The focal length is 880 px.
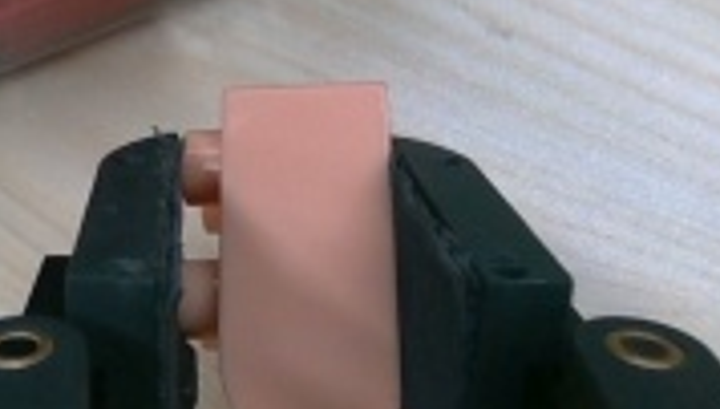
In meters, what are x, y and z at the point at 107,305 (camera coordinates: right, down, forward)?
(-0.021, 0.009, 0.073)

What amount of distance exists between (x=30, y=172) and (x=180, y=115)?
0.096 feet

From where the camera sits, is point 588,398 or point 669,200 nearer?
point 588,398

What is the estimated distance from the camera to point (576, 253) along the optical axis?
0.16 m

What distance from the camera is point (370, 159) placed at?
0.10 metres

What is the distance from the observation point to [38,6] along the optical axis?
0.14 metres

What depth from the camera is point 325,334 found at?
9.5 cm

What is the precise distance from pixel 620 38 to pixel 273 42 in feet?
0.21

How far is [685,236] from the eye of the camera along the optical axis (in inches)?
6.27

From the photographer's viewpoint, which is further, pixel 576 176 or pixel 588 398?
pixel 576 176

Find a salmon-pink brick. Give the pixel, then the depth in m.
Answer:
[317, 289], 0.094 m

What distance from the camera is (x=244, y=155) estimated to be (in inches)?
3.74

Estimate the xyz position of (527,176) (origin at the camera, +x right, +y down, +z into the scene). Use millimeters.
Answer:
(28, -5, 160)

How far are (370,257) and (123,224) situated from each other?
2.8 centimetres

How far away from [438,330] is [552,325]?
0.01 metres

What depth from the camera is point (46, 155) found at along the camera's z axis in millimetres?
153

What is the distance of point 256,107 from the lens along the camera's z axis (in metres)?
0.10
